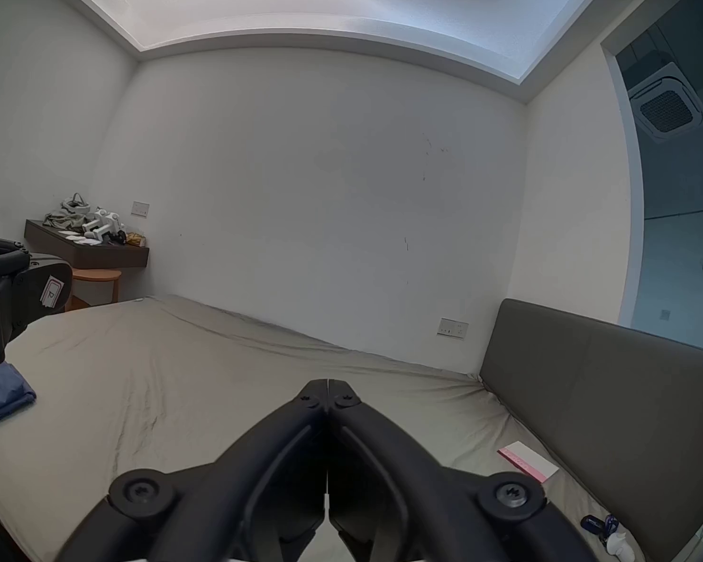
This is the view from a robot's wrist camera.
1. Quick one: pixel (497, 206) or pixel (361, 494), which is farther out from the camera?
Pixel (497, 206)
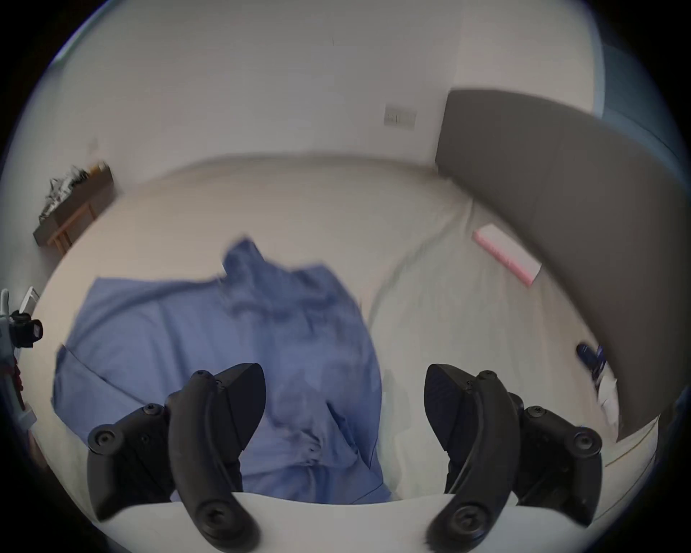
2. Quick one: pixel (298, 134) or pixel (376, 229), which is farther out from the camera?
Pixel (298, 134)
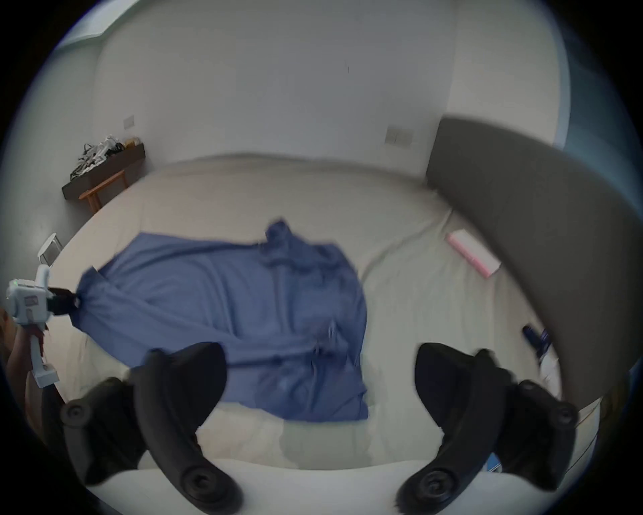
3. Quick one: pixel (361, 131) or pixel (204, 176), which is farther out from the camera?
Pixel (361, 131)
